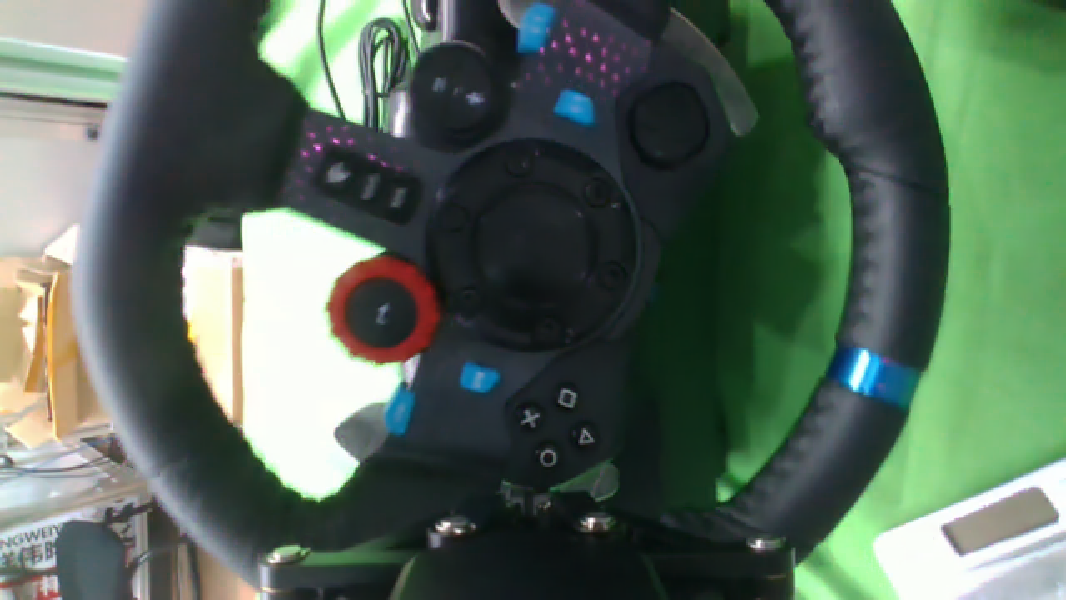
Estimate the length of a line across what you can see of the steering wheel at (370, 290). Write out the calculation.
True size ≈ 17.0 cm
Endpoints: (77, 290), (650, 290)
Apparent size = 650 - 77 = 573 px
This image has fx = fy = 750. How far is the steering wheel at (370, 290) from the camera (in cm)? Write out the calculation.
Depth = focal length * true size / apparent size = 750 * 17.0 / 573 = 22.3 cm
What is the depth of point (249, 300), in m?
0.685
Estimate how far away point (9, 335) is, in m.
1.775
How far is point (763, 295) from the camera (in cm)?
37.2
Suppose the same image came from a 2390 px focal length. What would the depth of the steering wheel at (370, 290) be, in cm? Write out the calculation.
Depth = focal length * true size / apparent size = 2390 * 17.0 / 573 = 70.9 cm
